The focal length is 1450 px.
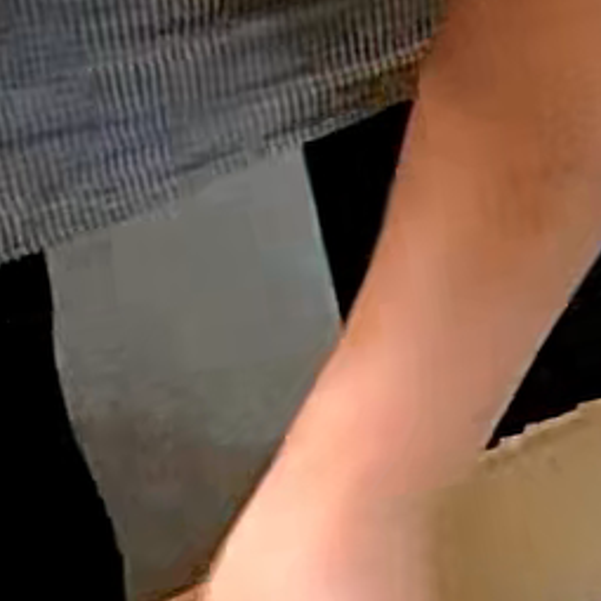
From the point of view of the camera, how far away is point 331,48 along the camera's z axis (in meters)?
0.58

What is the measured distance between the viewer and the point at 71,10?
554 mm

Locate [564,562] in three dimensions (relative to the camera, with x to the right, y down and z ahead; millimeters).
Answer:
(139, 138, 765)

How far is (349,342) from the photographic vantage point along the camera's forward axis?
0.40m

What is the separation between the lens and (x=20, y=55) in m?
0.55

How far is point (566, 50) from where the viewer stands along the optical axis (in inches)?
14.92

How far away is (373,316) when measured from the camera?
40.4cm

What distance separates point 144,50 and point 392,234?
0.648 ft

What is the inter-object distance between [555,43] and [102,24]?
0.23m

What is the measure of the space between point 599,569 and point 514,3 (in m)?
0.46

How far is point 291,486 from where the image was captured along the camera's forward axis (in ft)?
1.31

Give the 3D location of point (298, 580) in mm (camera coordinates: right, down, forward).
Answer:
(-1, 75, 388)

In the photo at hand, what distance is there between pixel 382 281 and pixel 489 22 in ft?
0.25

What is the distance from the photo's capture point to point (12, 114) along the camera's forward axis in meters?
0.55

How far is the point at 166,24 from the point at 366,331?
8.24 inches

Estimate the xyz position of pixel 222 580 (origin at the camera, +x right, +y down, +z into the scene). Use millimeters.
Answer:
(-21, 77, 397)

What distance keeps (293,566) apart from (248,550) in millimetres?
14

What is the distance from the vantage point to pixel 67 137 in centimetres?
56.2
